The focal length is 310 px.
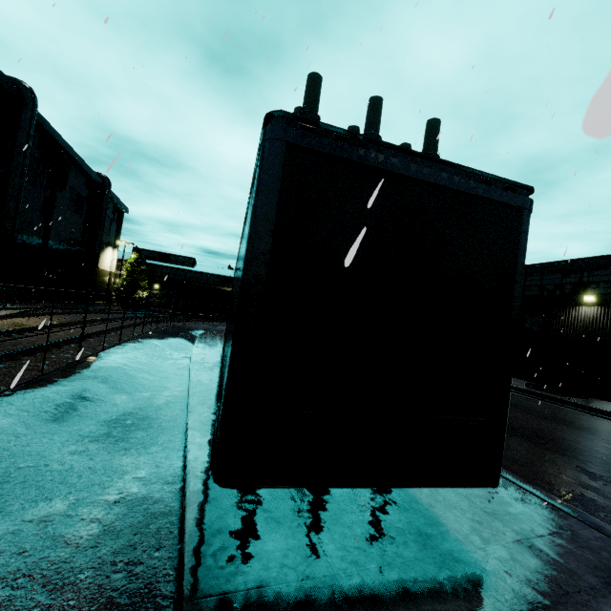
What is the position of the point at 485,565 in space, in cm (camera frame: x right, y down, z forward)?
(180, 260, 305)

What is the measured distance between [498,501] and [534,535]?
657mm

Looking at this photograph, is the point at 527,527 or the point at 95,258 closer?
the point at 527,527

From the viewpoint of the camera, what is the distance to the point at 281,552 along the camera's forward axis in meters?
2.86

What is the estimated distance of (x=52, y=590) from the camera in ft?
8.78

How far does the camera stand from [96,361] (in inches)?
384

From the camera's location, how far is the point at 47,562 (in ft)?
9.62

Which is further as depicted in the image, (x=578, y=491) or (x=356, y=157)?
(x=578, y=491)

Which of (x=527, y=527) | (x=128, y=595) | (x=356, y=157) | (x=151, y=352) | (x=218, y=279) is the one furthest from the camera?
(x=218, y=279)

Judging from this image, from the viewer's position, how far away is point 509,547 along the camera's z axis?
11.1ft

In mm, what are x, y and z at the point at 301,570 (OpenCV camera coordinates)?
(-38, 2329, 2686)

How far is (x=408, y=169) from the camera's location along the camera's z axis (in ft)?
8.54

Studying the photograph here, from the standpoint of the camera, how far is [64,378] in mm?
7566

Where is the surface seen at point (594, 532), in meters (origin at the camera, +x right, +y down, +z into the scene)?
(3.69, 2.90, 3.90)

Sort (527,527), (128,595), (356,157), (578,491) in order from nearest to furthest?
(356,157)
(128,595)
(527,527)
(578,491)

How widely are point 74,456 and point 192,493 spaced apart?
2620 millimetres

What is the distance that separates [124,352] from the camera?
1172 centimetres

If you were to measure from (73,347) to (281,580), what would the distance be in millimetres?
11282

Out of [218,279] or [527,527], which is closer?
[527,527]

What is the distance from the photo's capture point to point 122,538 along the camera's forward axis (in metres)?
3.34

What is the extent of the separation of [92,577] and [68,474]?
2029 mm

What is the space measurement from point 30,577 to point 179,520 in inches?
54.0

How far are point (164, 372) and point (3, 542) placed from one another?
314 inches
